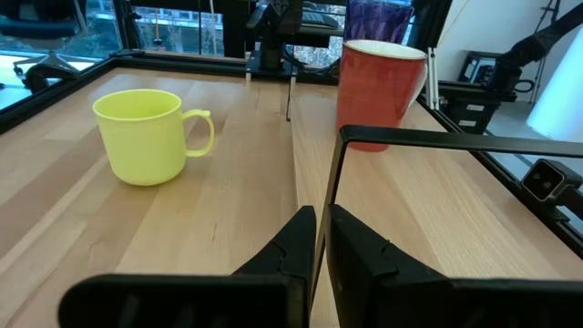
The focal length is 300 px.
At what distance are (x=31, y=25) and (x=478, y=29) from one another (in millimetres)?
4207

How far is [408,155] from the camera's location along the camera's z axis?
39.2 centimetres

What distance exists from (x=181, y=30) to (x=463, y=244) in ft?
3.717

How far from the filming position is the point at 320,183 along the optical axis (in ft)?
1.048

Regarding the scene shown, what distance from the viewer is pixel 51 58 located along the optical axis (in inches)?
21.39

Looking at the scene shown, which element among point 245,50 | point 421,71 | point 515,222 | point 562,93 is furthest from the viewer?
point 562,93

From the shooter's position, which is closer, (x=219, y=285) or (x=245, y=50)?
(x=219, y=285)

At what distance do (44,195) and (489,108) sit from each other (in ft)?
3.167

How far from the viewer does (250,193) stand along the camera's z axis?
0.356 m

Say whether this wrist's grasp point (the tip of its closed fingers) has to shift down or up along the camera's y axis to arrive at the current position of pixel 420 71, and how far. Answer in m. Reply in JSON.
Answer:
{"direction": "up", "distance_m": 0.124}

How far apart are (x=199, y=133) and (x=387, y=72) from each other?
294 mm

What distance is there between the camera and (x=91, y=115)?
476 millimetres

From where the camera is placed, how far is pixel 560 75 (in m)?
2.486

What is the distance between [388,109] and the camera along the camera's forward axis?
13.55 inches

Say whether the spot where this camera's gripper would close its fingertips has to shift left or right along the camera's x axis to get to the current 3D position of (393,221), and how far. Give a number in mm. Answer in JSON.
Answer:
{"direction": "right", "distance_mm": 85}

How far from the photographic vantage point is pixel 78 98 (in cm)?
52.0

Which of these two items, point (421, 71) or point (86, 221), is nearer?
point (86, 221)

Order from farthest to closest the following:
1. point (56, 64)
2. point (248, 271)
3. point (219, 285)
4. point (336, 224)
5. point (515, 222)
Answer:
point (56, 64)
point (515, 222)
point (336, 224)
point (248, 271)
point (219, 285)

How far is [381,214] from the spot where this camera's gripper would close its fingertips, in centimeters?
19.7

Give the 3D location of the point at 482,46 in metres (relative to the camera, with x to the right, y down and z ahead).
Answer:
(2.107, -1.340, 3.266)

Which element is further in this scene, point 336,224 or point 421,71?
point 421,71

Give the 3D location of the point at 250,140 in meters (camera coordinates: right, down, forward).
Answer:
(-0.069, -0.041, 0.463)

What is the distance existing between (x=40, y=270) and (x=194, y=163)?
7.58 inches

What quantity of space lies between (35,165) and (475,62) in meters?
4.000

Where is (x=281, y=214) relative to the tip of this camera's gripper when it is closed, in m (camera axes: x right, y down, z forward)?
(-0.024, 0.035, 0.222)

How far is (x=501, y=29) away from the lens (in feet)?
10.373

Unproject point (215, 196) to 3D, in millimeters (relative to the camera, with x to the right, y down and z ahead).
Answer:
(-92, 35, 344)
